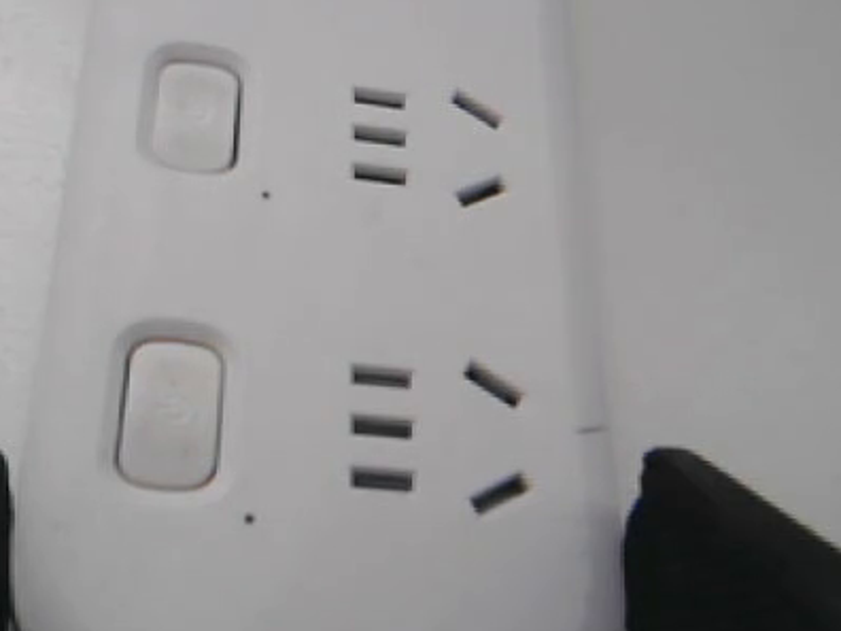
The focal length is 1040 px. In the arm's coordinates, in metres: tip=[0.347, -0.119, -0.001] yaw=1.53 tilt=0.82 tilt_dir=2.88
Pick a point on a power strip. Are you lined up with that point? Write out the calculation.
Power strip: at (323, 615)
Where the gripper would land if lowered vertically: (331, 569)
Gap right in the image ≈ -0.003 m
Gap up in the image ≈ -0.006 m
Image right, in the arm's axes = (cos(yaw), sin(yaw)) = (cos(1.53), sin(1.53)) = (0.041, 0.999)
Image up, in the arm's axes = (-sin(yaw), cos(yaw)) = (-0.999, 0.041)
Move = gap right * image right + gap up * image up = -0.003 * (0.041, 0.999) + (-0.006) * (-0.999, 0.041) = (0.006, -0.003) m
Target = tip + move = (0.347, -0.119) + (0.006, -0.003) = (0.353, -0.122) m
Length of the move = sqrt(0.006^2 + (-0.003)^2) = 0.007 m
Lined up (within 0.02 m)? 0.007 < 0.02, so yes
